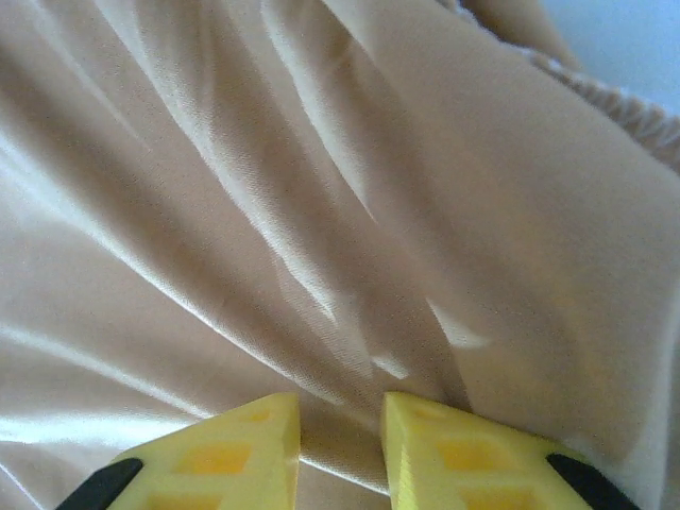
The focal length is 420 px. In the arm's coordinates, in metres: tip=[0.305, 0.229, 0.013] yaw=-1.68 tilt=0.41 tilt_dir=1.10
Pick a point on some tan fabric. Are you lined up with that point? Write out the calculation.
Tan fabric: pixel (338, 202)
Where the gripper would land: (341, 413)
Error right in the picture ≈ -0.001 m
Error up in the picture ≈ 0.047 m
Picture right, in the arm's axes = (cos(yaw), sin(yaw)) = (cos(-1.68), sin(-1.68)) = (-0.109, -0.994)
Picture up, in the arm's axes = (-sin(yaw), cos(yaw)) = (0.994, -0.109)
Move = error right · picture right + error up · picture up = -0.001 · (-0.109, -0.994) + 0.047 · (0.994, -0.109) = (0.047, -0.004) m
Goal = tip + move = (0.305, 0.229) + (0.047, -0.004) = (0.352, 0.225) m
Length of the move = √(0.047² + (-0.004)²) = 0.047 m
Lined up (within 0.02 m)? 0.047 ≥ 0.02, so no
